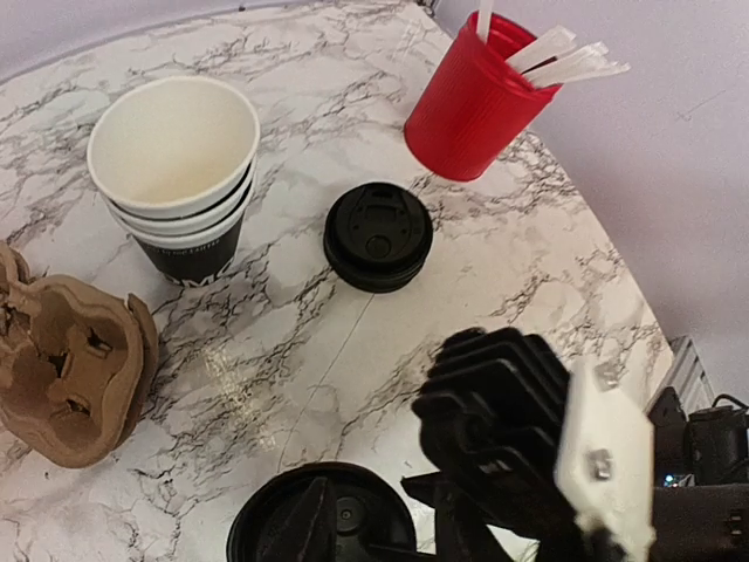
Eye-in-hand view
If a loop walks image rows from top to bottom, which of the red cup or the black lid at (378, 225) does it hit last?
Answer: the black lid
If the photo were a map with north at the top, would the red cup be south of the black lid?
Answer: no
